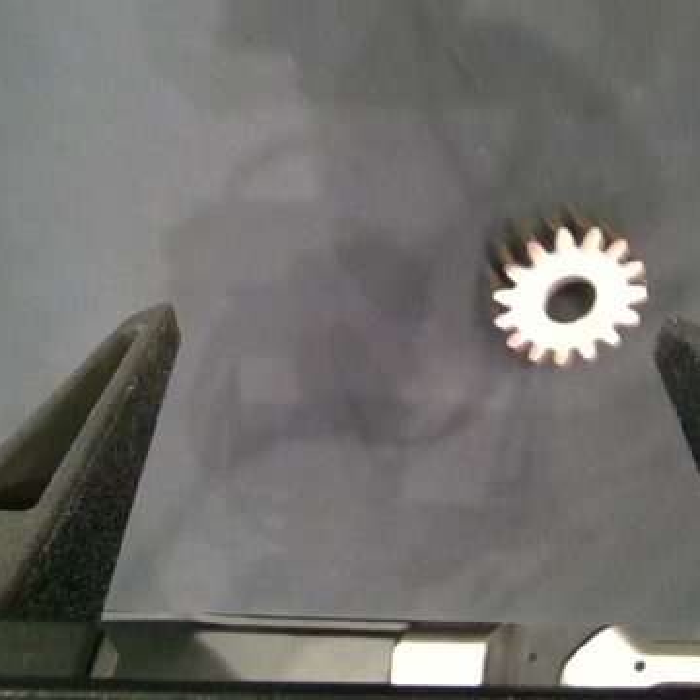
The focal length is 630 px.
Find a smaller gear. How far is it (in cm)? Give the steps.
Position in the image: (566, 288)
Opposite edges: (493, 299), (643, 276)
Size in pixels = sqrt((643 - 493)^2 + (299 - 276)^2) = 152 px
True size: about 4.4 cm
Depth = focal length * true size / size in pixels = 630 * 4.4 / 152 = 18.2 cm
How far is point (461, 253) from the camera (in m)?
0.20
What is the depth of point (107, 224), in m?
0.19
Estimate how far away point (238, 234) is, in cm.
19.4
